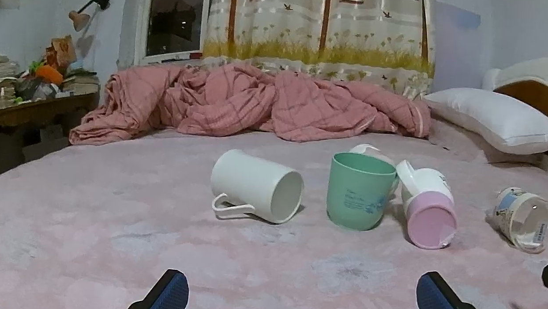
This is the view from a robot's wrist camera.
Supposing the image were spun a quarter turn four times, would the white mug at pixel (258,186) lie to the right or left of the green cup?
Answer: left
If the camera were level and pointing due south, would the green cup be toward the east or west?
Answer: west
